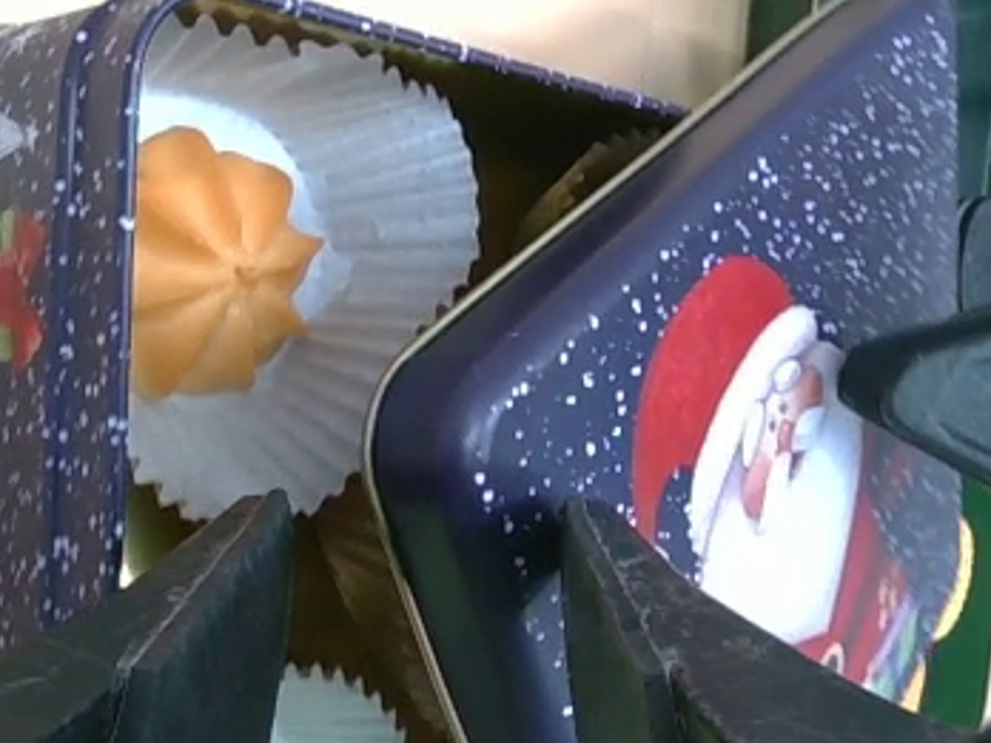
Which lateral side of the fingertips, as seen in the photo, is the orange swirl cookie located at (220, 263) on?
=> Left
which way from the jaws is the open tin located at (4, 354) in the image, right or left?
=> Left
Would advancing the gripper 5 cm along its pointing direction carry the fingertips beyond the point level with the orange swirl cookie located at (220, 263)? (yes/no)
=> Yes
